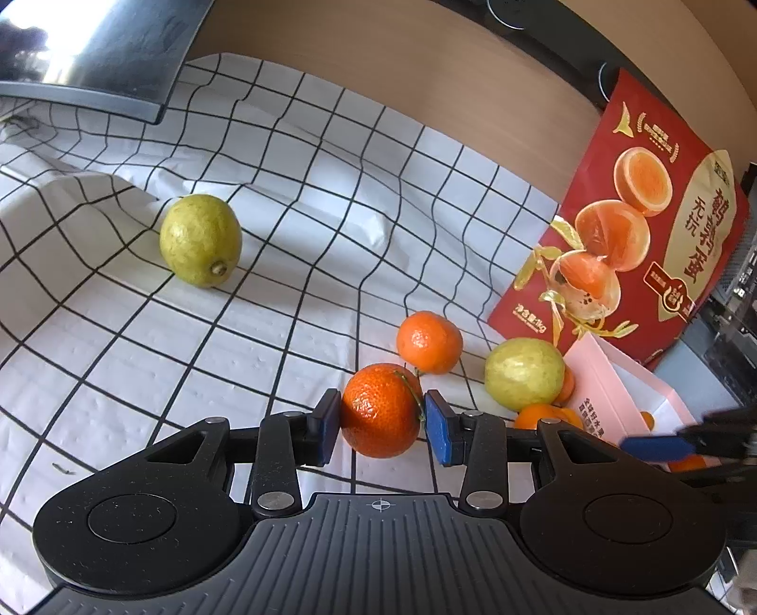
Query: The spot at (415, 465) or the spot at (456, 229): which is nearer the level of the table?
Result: the spot at (415, 465)
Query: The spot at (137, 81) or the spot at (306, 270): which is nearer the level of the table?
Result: the spot at (306, 270)
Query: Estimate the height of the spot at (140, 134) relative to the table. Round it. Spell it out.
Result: five centimetres
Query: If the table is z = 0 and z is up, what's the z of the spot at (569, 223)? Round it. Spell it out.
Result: fifteen centimetres
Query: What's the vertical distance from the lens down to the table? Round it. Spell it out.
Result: fourteen centimetres
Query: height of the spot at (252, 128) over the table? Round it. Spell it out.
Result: nine centimetres
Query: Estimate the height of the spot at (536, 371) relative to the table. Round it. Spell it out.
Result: five centimetres
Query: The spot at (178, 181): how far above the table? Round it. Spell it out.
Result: three centimetres
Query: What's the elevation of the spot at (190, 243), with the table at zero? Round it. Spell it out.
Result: four centimetres
